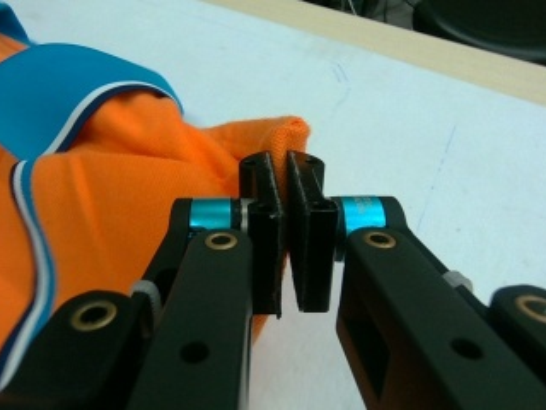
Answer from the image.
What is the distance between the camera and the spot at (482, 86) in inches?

It's about 10.7 inches away.

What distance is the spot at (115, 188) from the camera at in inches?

Roughly 6.4 inches from the viewpoint.

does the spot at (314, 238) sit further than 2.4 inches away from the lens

yes

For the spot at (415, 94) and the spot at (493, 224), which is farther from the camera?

The more distant is the spot at (415, 94).

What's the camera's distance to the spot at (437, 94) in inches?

Roughly 10.1 inches from the viewpoint.

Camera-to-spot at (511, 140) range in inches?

Maybe 9.2 inches.

